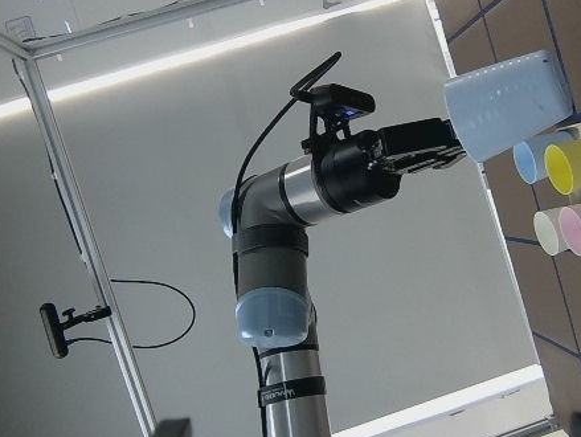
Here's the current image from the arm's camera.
Question: depth from camera for point x=540, y=27
Roughly is fine.
Answer: From where the picture was taken, point x=540, y=27 is about 3 ft away.

Question: I'd like to know how much farther point x=461, y=288 is than point x=547, y=294 from where the camera is. Roughly is fine.
Answer: Taking point x=547, y=294 as the reference, point x=461, y=288 is farther away by 4 ft.

Question: does point x=253, y=286 sit closer to the lens than point x=4, y=427 does
Answer yes or no.
Answer: yes

Question: distance from camera to point x=98, y=314? Roughly is fine.
Answer: Seen from the camera, point x=98, y=314 lies at a depth of 5 ft.

Question: Could you check if point x=506, y=347 is closer to the camera than 20 ft? Answer yes or no.
Answer: yes

